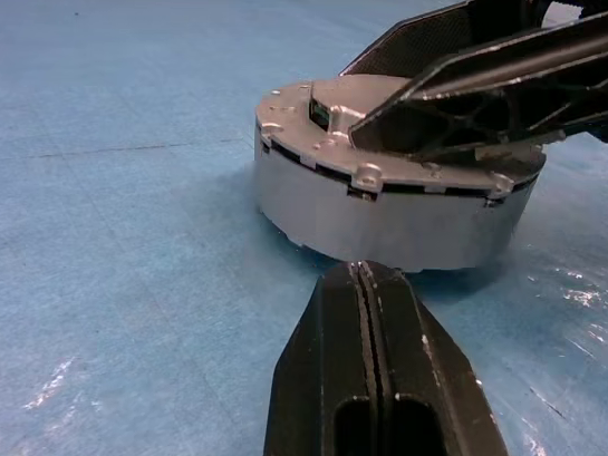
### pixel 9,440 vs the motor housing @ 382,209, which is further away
the motor housing @ 382,209

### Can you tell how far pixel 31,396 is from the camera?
about 9.8 cm

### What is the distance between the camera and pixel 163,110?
about 21.6 cm

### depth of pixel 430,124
about 10.7 cm

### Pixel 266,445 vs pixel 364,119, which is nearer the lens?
pixel 266,445

